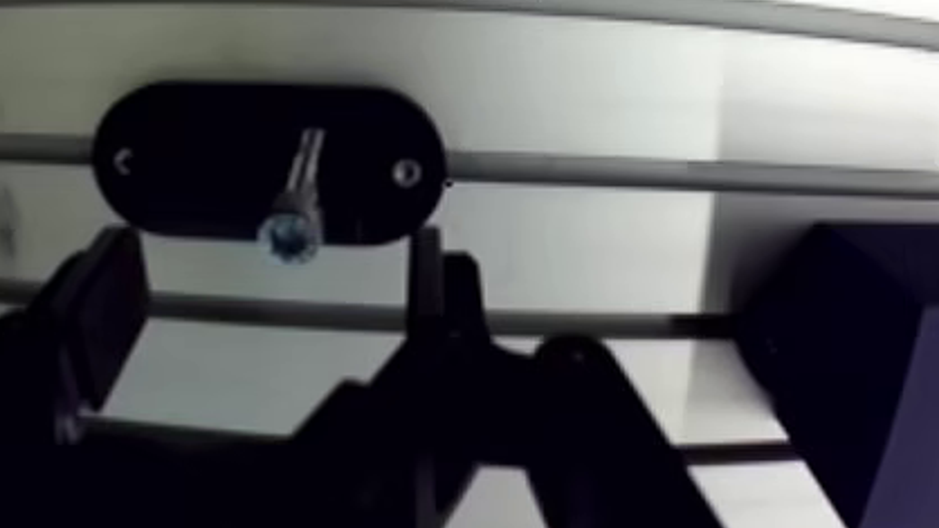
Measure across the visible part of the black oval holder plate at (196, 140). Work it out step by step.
Actual span ≈ 10.3 cm
Opposite edges: (92, 158), (445, 167)
Apparent span = √((445 - 92)² + (167 - 158)²) = 353 px
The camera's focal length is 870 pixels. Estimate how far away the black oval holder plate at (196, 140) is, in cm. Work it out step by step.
Depth = focal length × actual span / apparent span = 870 × 10.3 / 353 = 25.4 cm
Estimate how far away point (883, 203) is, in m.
0.26
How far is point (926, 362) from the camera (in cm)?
19.2
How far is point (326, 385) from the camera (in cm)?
27.2
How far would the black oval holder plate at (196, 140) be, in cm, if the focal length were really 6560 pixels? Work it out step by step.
Depth = focal length × actual span / apparent span = 6560 × 10.3 / 353 = 191.4 cm
